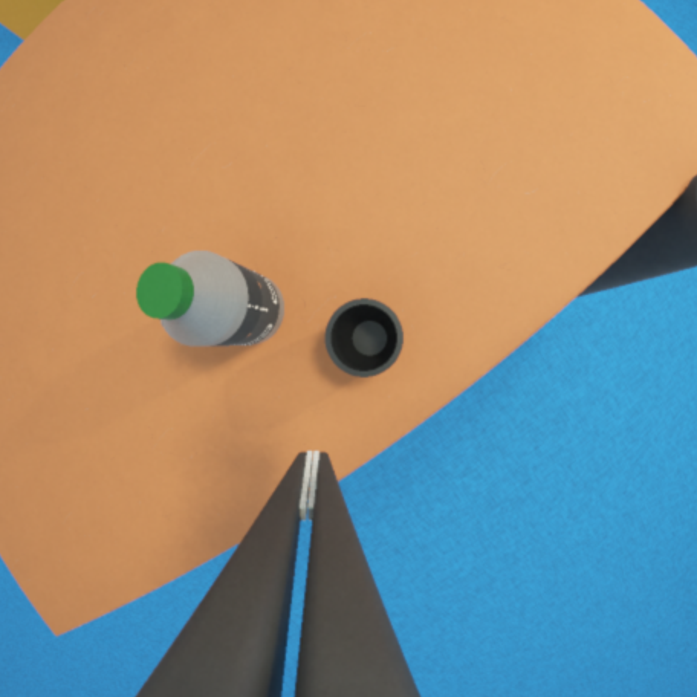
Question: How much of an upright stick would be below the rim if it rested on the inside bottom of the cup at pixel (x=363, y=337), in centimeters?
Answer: ~5.2 cm.

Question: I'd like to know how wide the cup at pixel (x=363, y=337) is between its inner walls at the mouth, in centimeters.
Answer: ~4.4 cm.

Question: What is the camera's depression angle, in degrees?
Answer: ~83°.

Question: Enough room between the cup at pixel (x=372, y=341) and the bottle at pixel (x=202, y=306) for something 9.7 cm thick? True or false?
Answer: False.

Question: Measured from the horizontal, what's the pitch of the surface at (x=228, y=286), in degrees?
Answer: ~59°.

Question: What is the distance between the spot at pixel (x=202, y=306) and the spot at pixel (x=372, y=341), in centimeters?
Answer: ~14.5 cm.

